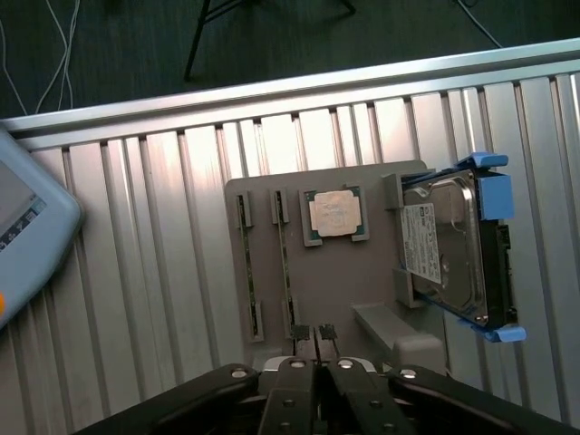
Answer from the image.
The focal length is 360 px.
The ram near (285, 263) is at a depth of 357 mm.
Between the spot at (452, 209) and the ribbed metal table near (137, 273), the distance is 300 mm.
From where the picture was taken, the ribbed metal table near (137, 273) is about 365 mm away.
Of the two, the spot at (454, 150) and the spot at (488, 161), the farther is the spot at (454, 150).
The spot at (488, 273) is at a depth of 218 mm.
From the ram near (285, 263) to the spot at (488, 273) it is 187 mm.
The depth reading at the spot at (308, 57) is 1198 mm.
